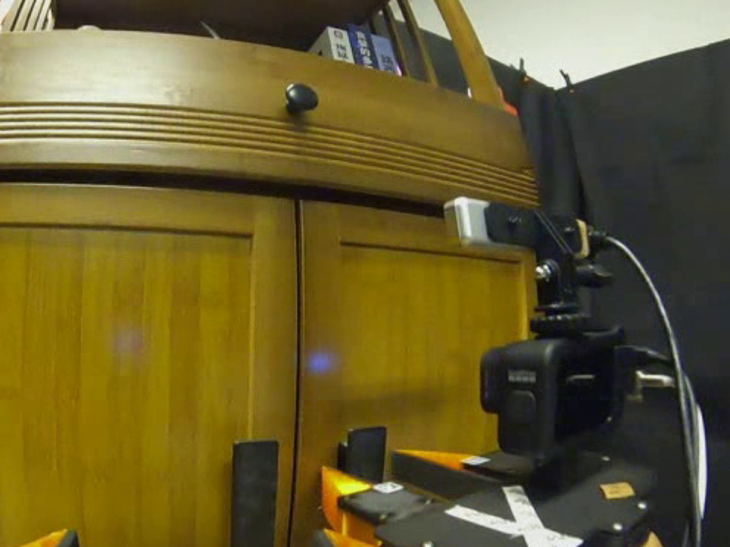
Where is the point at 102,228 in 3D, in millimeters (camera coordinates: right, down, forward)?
(-167, -37, 270)

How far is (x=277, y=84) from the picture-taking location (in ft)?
1.178

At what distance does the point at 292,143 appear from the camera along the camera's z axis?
35.1cm

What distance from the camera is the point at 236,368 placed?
30.6 centimetres

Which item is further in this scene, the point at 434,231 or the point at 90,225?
the point at 434,231

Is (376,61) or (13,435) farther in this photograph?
(376,61)

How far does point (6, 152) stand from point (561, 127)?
4.472ft

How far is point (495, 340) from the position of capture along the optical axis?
438mm

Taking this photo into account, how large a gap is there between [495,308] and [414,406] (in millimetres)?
136

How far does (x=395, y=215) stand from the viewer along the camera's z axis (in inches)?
15.52

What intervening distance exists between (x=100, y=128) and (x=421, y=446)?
379mm

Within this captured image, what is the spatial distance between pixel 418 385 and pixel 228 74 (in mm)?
325

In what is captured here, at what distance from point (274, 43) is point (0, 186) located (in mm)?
670

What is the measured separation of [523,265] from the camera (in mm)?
474

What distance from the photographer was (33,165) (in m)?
0.246

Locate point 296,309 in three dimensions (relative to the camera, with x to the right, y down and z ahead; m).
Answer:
(-0.049, 0.029, 0.335)

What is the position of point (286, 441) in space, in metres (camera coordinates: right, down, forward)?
(-0.051, 0.136, 0.314)

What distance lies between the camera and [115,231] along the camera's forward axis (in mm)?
276

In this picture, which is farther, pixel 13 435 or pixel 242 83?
pixel 242 83

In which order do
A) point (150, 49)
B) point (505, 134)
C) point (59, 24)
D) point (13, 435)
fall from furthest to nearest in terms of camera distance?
point (59, 24) > point (505, 134) > point (150, 49) > point (13, 435)

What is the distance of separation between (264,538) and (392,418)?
0.488 feet

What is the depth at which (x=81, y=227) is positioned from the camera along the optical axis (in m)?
0.263

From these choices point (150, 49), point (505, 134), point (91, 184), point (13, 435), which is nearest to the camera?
point (13, 435)
